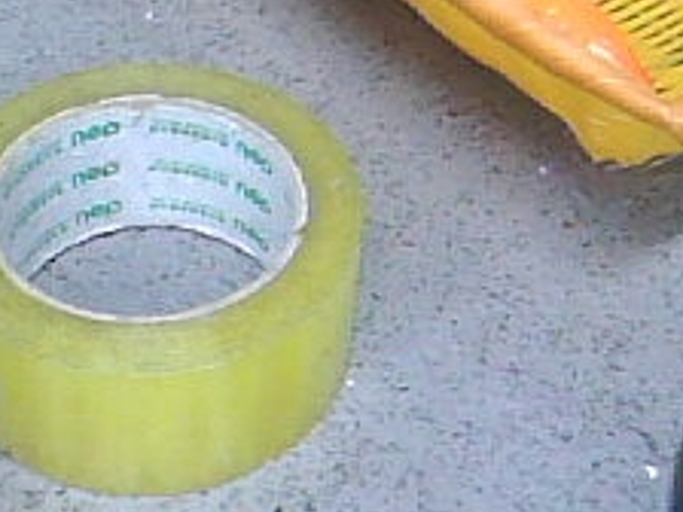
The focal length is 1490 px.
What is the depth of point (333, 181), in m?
0.384
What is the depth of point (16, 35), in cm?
49.5
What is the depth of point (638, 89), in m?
0.382
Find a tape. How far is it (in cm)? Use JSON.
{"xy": [111, 403], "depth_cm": 34.5}
